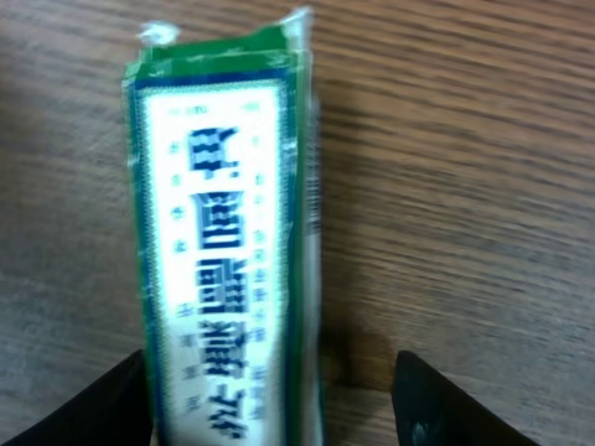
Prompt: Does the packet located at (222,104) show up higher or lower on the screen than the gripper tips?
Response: higher

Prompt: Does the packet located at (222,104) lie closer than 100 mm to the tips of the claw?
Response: yes

